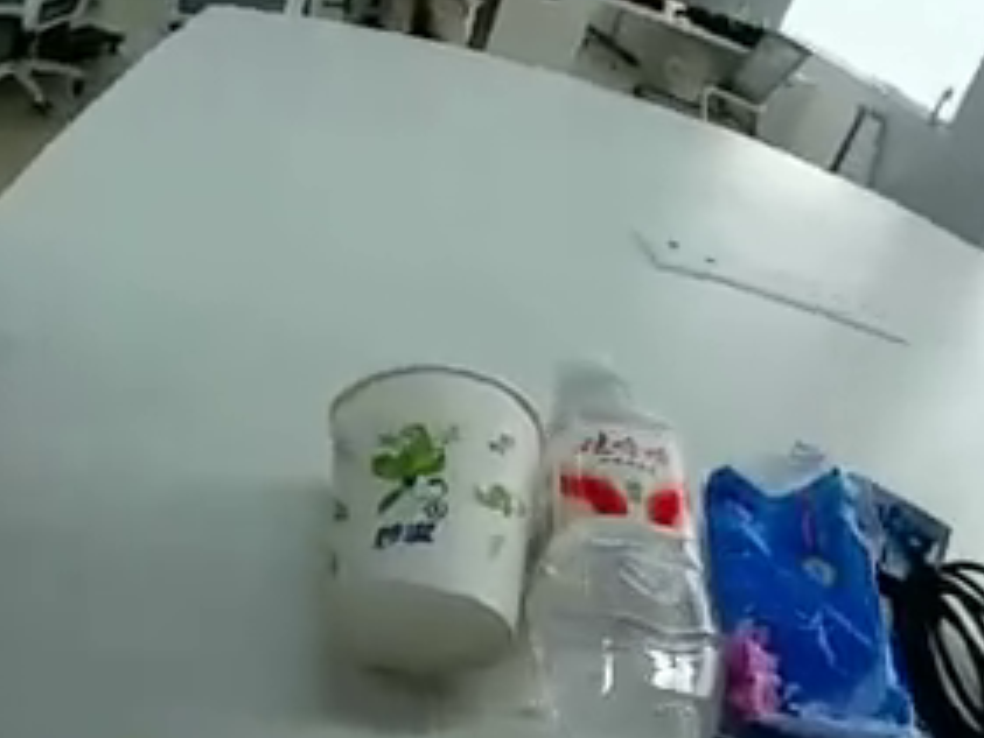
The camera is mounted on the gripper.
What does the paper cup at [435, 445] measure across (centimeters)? 5.7 cm
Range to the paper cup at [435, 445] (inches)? 8.4 in
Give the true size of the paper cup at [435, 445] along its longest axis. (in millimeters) 94 mm
